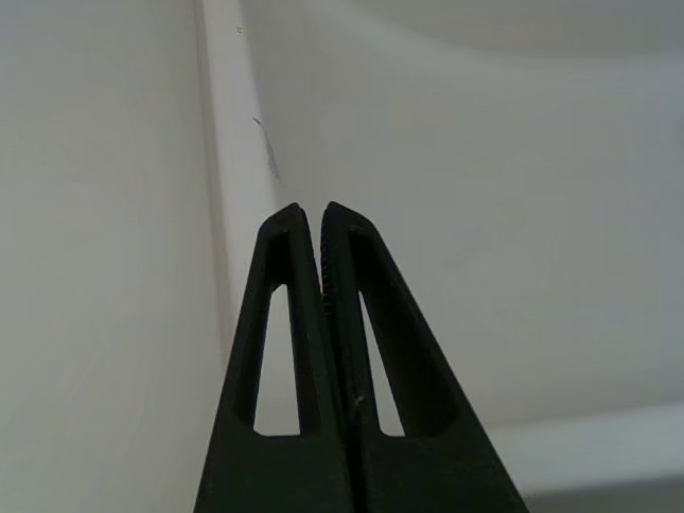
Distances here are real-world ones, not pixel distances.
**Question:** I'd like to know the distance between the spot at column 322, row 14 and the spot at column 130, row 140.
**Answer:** The distance is about 5.4 inches.

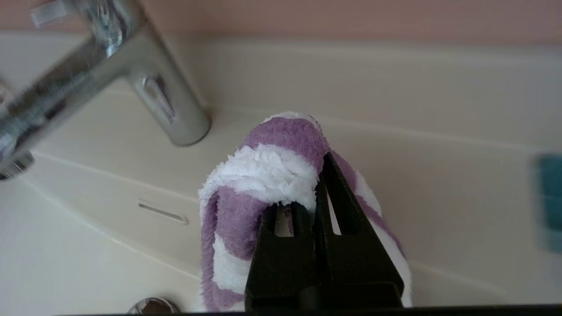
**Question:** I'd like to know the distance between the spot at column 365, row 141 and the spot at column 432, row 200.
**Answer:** The distance is about 2.8 inches.

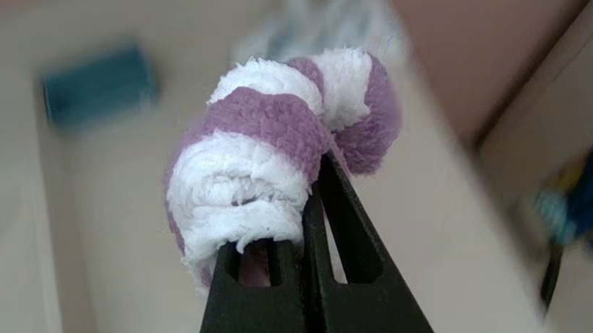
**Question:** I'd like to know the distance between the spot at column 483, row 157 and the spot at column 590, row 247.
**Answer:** The distance is about 13.3 inches.

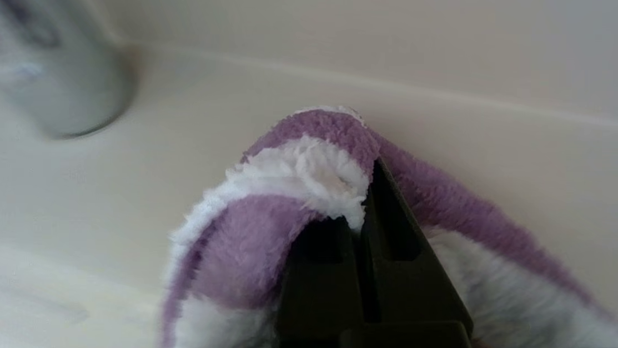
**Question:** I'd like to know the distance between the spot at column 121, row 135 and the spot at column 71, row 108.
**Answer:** The distance is about 1.2 inches.

